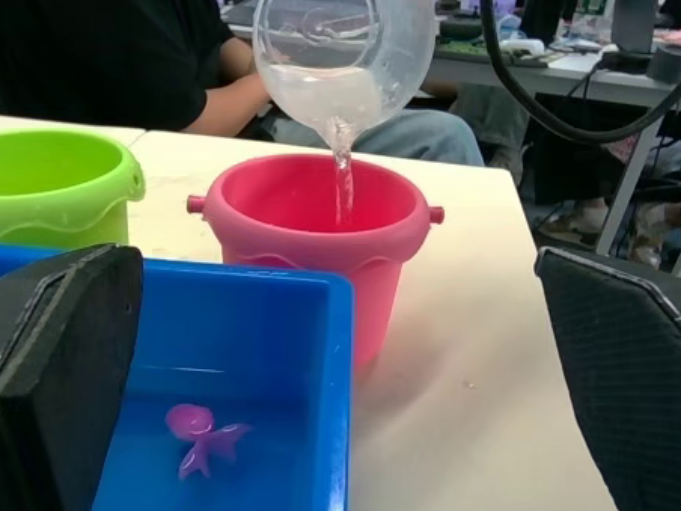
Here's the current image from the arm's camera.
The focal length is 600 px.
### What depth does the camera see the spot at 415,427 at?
about 311mm

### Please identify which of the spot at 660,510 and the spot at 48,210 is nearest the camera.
the spot at 660,510

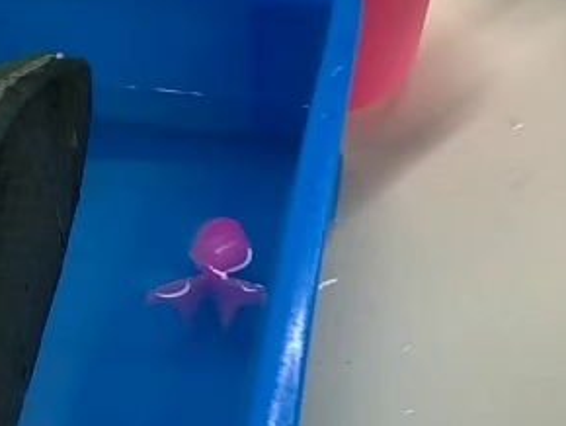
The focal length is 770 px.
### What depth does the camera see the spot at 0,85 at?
about 75mm

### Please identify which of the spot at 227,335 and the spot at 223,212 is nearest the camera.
the spot at 227,335

